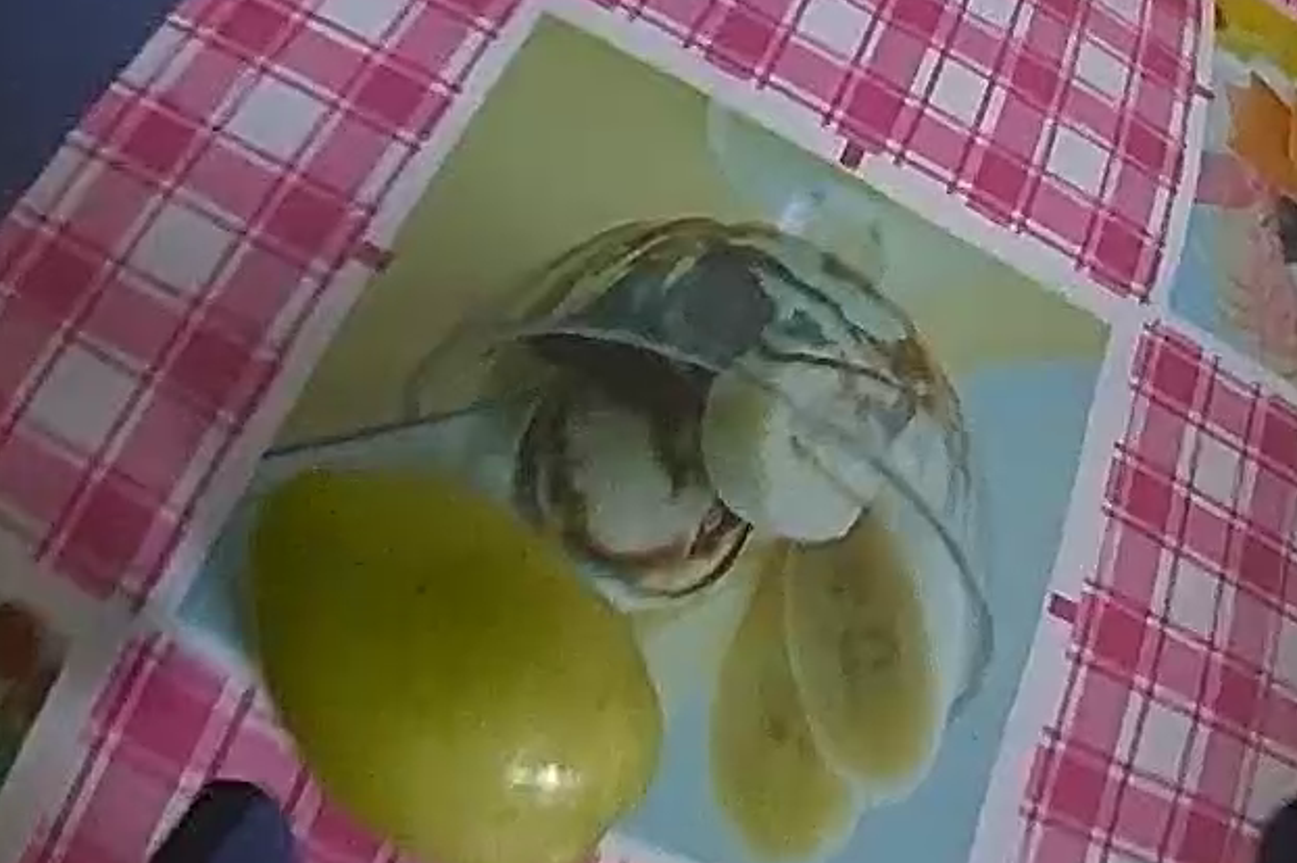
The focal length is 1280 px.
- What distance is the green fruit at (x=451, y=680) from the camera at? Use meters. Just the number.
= 0.127
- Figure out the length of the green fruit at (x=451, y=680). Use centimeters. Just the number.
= 5.1
